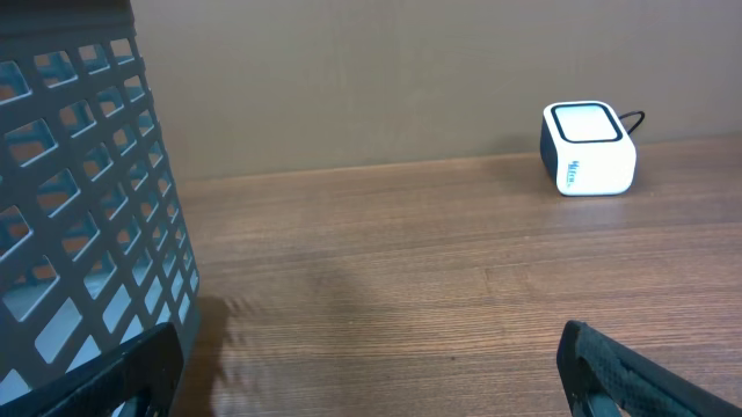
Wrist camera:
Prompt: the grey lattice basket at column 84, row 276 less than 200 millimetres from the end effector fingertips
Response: yep

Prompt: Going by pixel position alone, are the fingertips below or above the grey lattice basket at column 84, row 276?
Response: below

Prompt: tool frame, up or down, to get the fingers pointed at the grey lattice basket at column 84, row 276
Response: down

